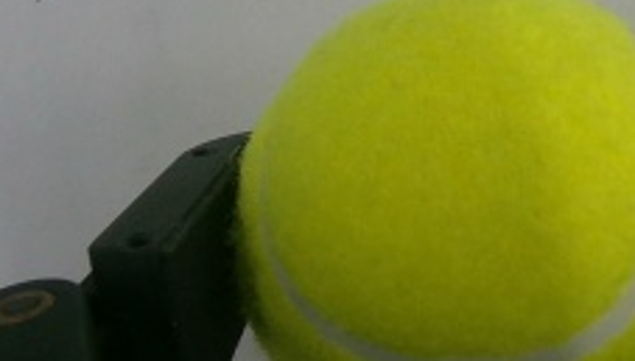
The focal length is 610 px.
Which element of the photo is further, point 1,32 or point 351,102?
point 1,32

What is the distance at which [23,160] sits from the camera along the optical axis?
0.138 metres

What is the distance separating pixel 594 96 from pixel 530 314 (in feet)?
0.088

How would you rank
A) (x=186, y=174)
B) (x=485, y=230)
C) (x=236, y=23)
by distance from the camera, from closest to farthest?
(x=485, y=230) < (x=186, y=174) < (x=236, y=23)

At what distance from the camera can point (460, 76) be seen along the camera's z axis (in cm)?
7.1

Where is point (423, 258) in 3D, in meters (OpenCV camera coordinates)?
(0.012, 0.009, 0.067)

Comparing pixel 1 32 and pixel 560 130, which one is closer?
pixel 560 130

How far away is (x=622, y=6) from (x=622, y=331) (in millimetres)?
81

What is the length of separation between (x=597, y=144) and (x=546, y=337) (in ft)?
0.075

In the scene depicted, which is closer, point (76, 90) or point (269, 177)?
point (269, 177)

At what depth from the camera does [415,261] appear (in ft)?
0.221

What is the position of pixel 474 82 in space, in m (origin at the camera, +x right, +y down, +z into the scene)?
(0.019, -0.012, 0.070)

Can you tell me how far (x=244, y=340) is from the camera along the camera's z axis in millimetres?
126

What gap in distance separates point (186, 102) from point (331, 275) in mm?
72

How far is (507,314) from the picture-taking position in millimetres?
64

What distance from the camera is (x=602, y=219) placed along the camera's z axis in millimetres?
64

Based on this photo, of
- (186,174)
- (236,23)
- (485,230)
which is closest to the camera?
(485,230)

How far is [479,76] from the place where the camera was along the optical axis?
0.231 feet

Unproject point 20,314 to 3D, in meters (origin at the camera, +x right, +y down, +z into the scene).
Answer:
(-0.032, 0.015, 0.073)

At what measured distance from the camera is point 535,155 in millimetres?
66

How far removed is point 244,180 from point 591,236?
0.150 ft

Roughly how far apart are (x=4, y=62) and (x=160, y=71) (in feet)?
0.110

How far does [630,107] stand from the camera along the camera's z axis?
6.8 centimetres
